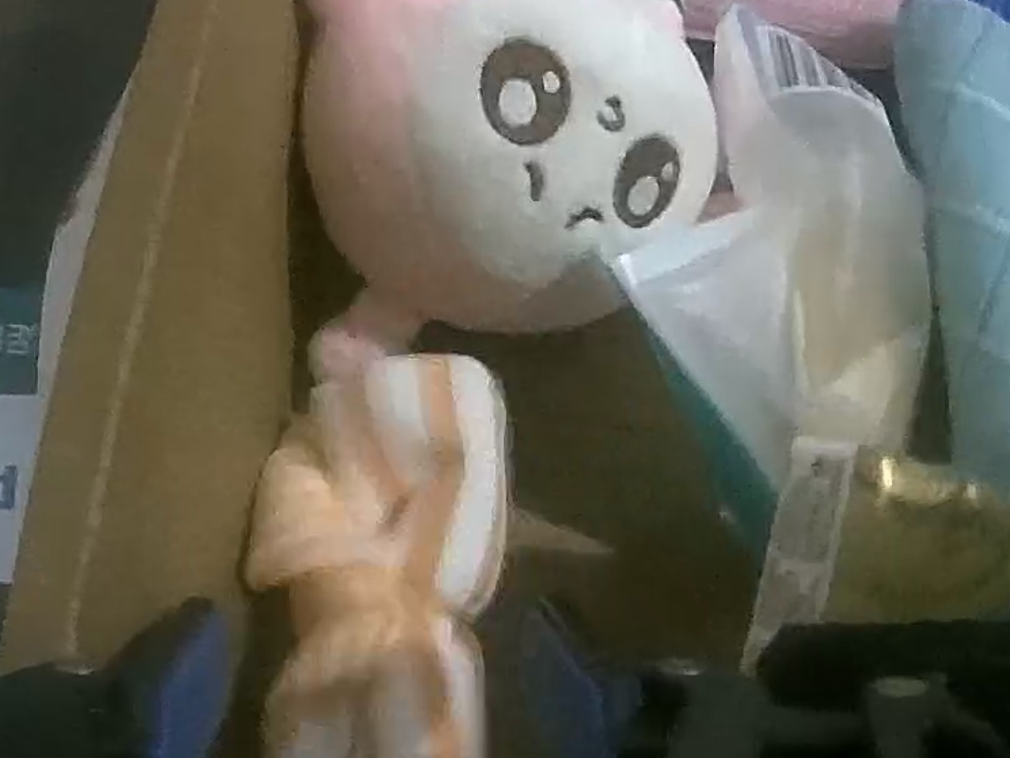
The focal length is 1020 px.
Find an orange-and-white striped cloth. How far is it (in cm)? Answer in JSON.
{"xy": [383, 491], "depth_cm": 19.9}
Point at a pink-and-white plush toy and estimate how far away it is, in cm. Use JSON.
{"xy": [504, 122], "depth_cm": 19.2}
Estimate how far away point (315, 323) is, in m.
0.23
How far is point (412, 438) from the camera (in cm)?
19.9
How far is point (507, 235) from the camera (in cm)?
20.0
